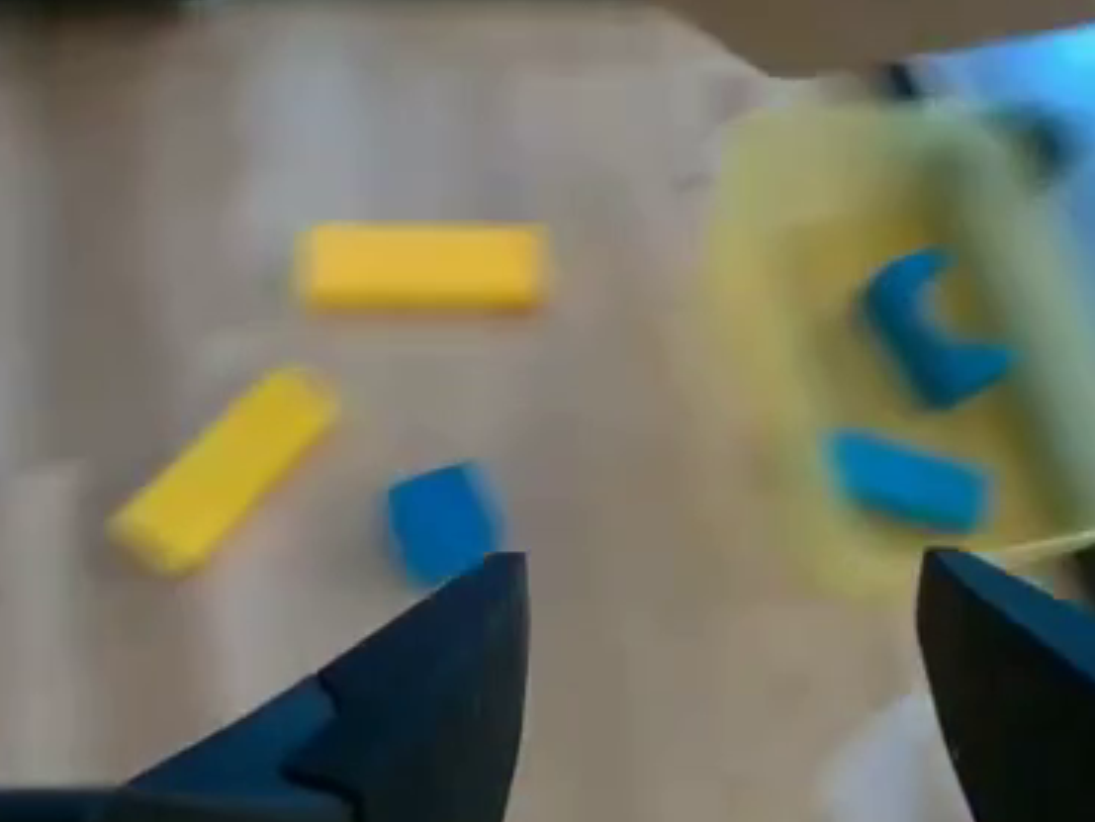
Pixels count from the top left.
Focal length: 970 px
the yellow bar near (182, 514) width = 0.03 m
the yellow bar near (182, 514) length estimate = 0.08 m
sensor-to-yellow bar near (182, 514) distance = 0.31 m
